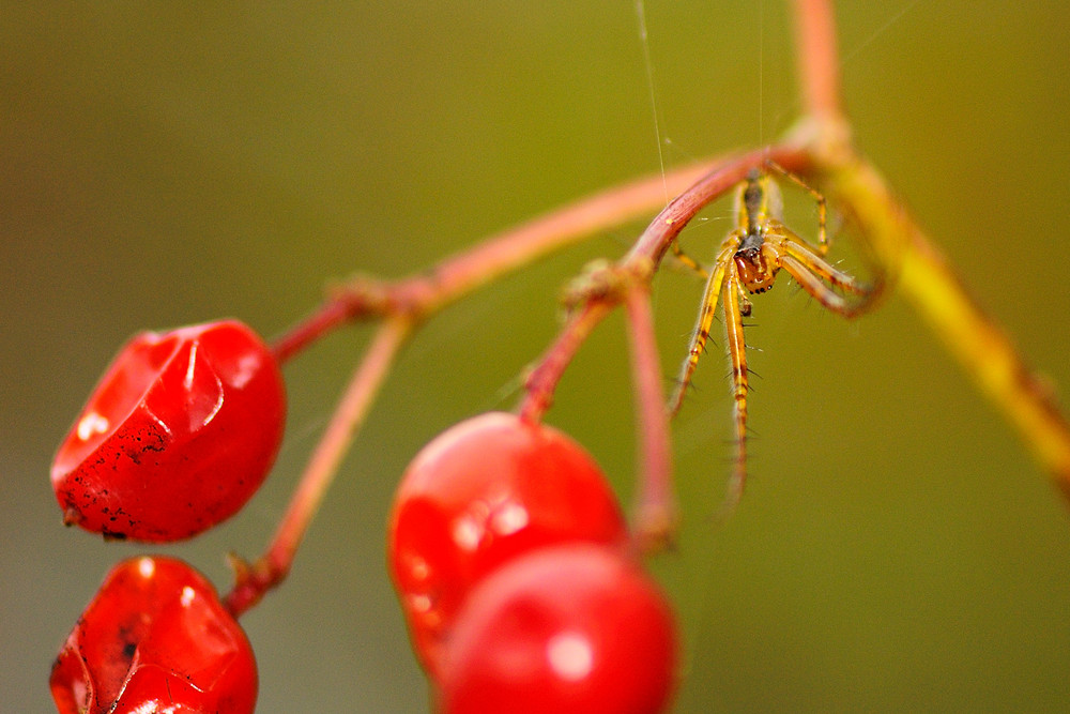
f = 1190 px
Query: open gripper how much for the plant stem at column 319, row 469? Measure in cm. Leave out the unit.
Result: 0.1
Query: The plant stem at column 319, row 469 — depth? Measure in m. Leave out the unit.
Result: 0.047
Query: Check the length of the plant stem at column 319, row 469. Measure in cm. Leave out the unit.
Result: 1.3
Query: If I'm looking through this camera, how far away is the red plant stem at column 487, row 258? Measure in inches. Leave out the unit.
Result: 2.0
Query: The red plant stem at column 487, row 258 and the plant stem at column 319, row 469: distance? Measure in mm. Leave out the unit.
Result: 11
